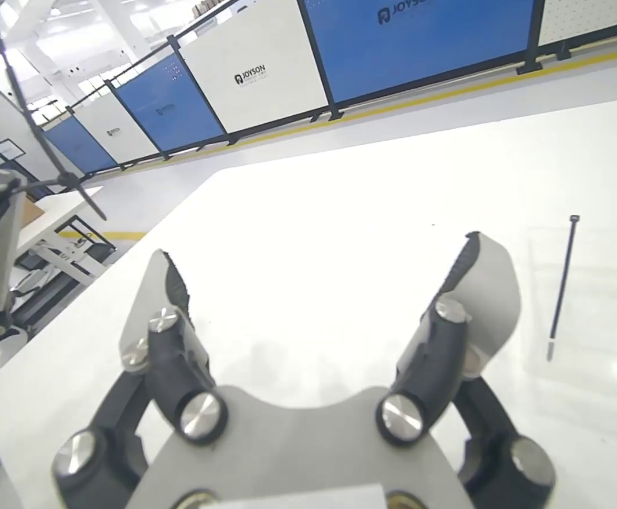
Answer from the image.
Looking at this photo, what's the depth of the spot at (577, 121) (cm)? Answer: 30 centimeters
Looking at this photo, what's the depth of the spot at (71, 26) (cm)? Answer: 413 centimeters
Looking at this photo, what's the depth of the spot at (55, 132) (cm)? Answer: 365 centimeters
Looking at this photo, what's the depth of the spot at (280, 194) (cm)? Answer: 46 centimeters
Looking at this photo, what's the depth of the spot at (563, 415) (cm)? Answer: 15 centimeters
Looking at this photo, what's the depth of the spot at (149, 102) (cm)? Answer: 282 centimeters
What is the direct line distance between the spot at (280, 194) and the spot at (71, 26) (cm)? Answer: 656 centimeters
